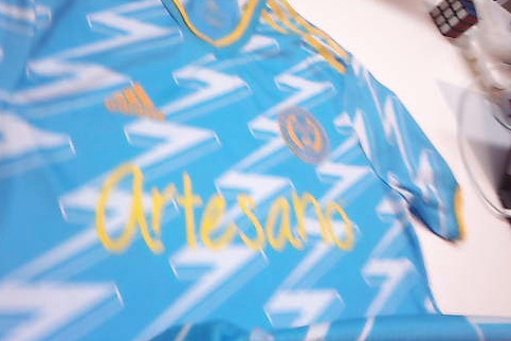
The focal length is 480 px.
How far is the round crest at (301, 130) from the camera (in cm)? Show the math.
Physical size ≈ 7.2 cm
Edges: (285, 109), (323, 159)
Apparent size = √((323 - 285)² + (159 - 109)²) = 63 px
Distance = focal length × physical size / apparent size = 480 × 7.2 / 63 = 54.9 cm
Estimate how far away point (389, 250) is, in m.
0.543
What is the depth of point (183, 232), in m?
0.396
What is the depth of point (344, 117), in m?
0.602
